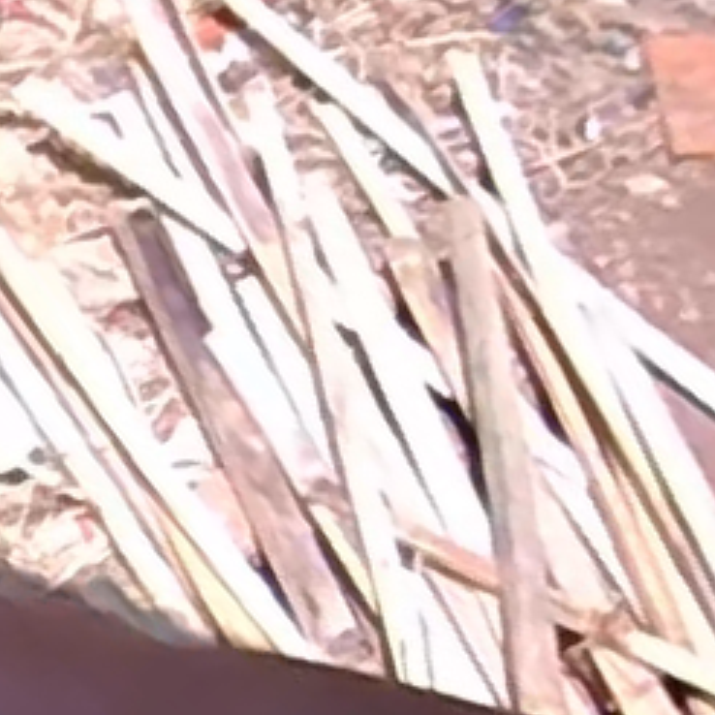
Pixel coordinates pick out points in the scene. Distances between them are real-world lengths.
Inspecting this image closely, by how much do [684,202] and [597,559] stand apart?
14.03 inches

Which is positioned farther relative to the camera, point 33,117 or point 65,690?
point 33,117

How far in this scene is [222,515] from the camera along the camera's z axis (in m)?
1.073

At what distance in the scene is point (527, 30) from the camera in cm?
145.5

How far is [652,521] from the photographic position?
112.5cm

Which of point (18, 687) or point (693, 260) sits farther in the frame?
point (693, 260)

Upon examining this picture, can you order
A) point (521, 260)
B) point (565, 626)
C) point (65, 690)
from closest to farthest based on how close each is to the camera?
point (65, 690), point (565, 626), point (521, 260)

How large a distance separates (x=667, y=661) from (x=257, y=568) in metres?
0.249

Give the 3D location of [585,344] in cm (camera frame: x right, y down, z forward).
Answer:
(15.9, -0.9, 121.7)

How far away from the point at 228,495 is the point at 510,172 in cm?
37.6

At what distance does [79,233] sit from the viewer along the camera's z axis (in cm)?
124.6

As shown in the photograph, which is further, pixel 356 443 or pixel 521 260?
pixel 521 260

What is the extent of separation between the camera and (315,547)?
106.4 centimetres

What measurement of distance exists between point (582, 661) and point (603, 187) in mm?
454

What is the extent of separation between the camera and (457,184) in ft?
4.315

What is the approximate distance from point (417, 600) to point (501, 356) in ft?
0.673

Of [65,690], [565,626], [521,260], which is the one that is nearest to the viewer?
[65,690]

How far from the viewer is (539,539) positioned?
106.3 centimetres

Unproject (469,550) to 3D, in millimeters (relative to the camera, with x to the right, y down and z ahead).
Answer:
(68, 117, 1054)

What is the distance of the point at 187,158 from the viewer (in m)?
1.267

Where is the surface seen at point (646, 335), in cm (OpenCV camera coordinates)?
(20.5, -1.6, 123.5)

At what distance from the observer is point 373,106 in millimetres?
1345

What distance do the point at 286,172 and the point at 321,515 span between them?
0.945ft
